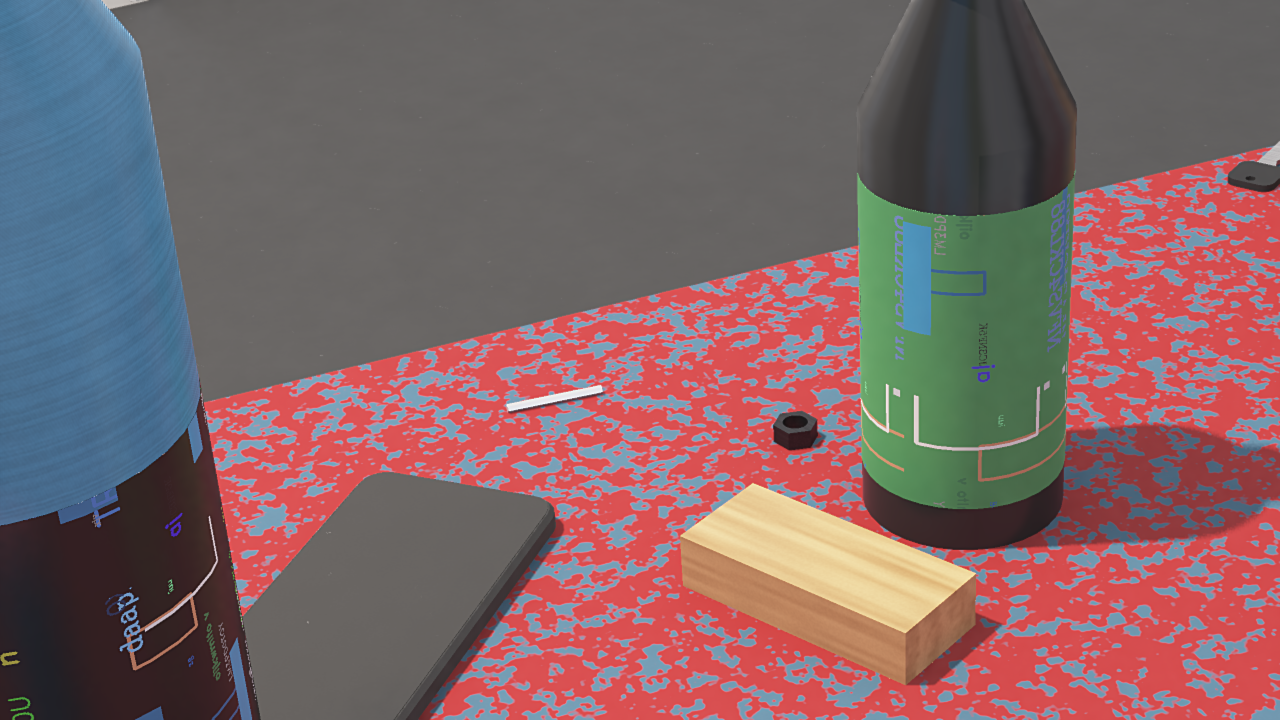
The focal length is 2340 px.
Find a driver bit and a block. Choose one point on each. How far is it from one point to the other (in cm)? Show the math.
Driver bit: at (554, 399), depth ≈ 79.5 cm
Block: at (829, 582), depth ≈ 66.7 cm
Difference in the image plane ≈ 9.7 cm
Depth difference = 79.5 - 66.7 = 12.8 cm
Straight-line distance = sqrt(difference in the image plane^2 + depth difference^2) = sqrt(9.7^2 + 12.8^2) = 16.1 cm
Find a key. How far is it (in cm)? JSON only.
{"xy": [1258, 172], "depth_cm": 91.0}
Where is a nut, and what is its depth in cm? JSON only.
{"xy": [795, 430], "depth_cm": 76.0}
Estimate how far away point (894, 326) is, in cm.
68.0
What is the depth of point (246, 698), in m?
0.538
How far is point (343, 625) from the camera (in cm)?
68.0
